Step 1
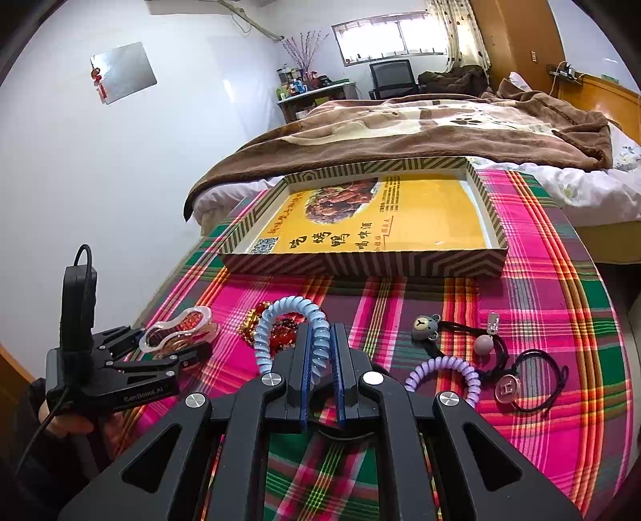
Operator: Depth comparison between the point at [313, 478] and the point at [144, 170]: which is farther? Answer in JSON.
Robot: {"estimate": "point at [144, 170]"}
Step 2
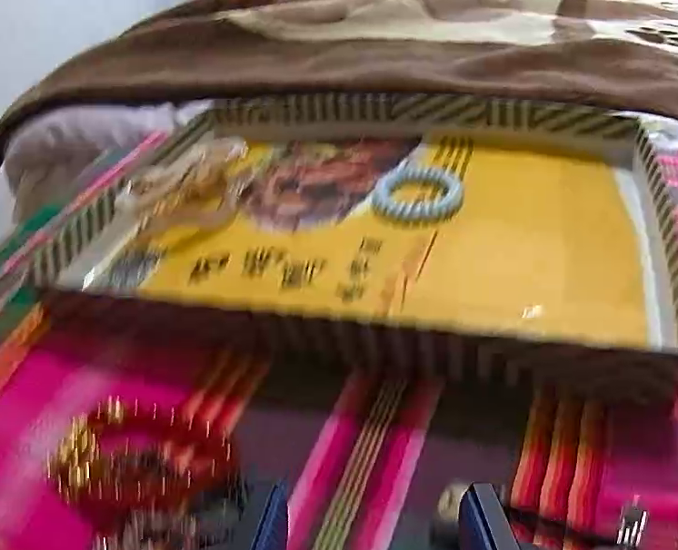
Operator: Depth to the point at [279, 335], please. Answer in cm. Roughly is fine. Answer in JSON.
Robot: {"estimate_cm": 23}
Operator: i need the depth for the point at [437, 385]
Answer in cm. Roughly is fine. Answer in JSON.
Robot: {"estimate_cm": 22}
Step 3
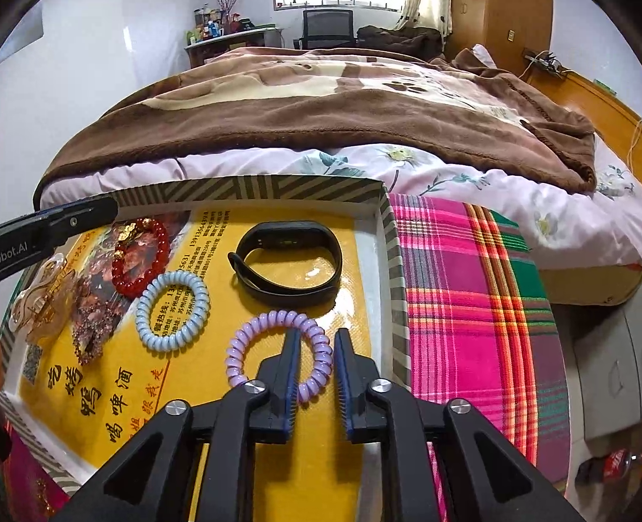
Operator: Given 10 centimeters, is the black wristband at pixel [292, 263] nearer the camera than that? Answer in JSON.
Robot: {"estimate": false}
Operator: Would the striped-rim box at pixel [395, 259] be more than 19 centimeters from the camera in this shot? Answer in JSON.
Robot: {"estimate": false}
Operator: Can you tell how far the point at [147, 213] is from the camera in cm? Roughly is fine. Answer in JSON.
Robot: {"estimate_cm": 20}
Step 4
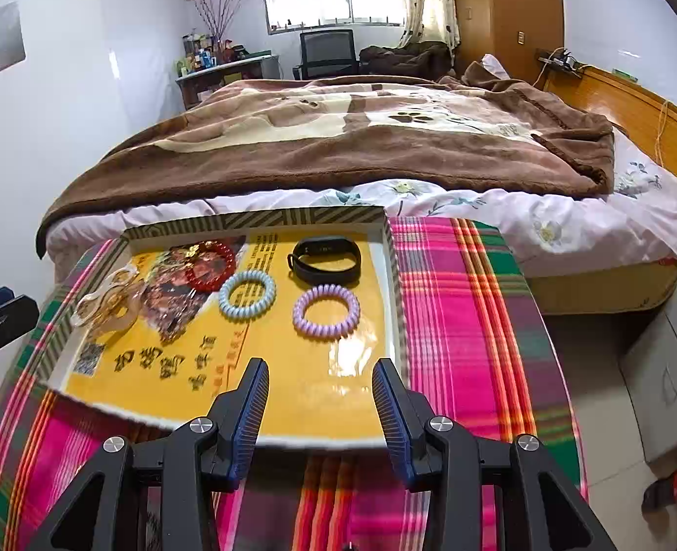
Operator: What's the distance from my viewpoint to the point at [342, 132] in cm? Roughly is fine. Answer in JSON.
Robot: {"estimate_cm": 71}
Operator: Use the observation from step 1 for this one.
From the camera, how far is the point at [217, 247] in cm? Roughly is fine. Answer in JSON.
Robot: {"estimate_cm": 39}
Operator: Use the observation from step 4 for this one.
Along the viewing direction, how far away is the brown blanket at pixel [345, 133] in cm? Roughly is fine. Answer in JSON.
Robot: {"estimate_cm": 68}
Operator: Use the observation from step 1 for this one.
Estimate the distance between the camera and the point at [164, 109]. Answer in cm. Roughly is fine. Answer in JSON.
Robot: {"estimate_cm": 108}
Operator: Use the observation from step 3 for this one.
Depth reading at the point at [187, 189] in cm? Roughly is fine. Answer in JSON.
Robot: {"estimate_cm": 18}
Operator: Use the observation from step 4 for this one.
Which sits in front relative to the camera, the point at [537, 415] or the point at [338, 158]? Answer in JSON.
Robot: {"estimate": "point at [537, 415]"}
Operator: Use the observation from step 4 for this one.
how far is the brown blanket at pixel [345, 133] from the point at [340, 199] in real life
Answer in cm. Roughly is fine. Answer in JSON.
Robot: {"estimate_cm": 31}
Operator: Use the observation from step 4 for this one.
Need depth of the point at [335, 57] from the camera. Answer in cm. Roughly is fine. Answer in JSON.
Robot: {"estimate_cm": 196}
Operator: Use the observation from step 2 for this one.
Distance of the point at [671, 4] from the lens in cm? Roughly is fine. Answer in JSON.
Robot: {"estimate_cm": 116}
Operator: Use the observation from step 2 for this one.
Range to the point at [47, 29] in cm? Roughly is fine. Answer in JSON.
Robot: {"estimate_cm": 139}
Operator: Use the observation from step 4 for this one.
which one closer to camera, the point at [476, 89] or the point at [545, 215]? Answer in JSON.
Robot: {"estimate": "point at [545, 215]"}
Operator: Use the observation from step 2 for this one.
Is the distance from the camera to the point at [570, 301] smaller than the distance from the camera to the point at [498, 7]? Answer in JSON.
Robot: {"estimate": true}
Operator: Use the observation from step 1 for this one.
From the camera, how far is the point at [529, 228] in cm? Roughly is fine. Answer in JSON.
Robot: {"estimate_cm": 21}
